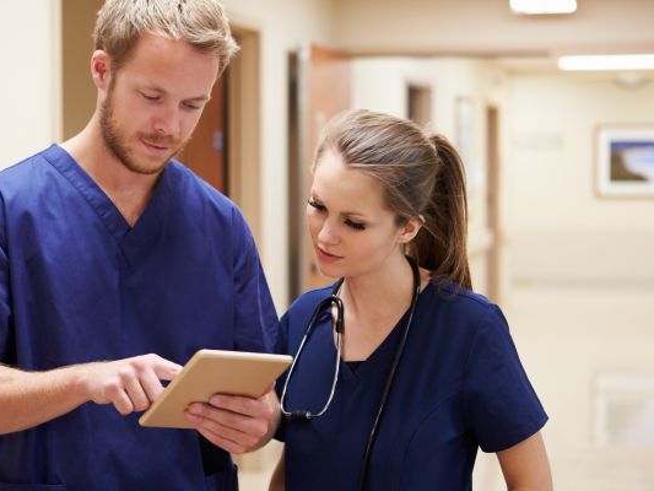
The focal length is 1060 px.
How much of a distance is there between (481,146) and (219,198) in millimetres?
8189

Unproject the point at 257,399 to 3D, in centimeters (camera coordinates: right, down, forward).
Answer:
(-10, 21, 144)

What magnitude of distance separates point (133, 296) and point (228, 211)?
0.77 ft

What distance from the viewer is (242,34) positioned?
15.2ft

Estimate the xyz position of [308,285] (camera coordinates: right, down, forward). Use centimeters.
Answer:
(-9, 20, 521)

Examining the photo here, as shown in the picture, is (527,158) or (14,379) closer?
(14,379)

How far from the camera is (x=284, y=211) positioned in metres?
5.11

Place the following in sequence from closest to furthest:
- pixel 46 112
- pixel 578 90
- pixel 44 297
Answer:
pixel 44 297 → pixel 46 112 → pixel 578 90

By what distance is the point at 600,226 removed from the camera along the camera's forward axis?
13.2 meters

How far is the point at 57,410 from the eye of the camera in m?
1.35

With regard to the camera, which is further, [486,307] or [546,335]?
[546,335]

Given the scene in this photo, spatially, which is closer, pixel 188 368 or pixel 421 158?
pixel 188 368

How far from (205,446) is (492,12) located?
4.20 m

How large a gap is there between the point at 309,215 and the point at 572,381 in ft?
19.2

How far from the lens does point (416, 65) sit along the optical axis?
8003mm

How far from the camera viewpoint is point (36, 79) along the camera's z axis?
9.35 feet

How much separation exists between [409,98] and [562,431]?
11.1 ft

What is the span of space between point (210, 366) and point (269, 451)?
375cm

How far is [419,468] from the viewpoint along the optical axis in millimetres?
1503

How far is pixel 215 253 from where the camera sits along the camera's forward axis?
1693 mm

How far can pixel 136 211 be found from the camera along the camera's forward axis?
165 centimetres

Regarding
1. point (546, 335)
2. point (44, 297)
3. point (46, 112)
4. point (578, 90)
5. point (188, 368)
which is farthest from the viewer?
point (578, 90)

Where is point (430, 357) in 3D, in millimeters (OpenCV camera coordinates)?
(152, 166, 1576)
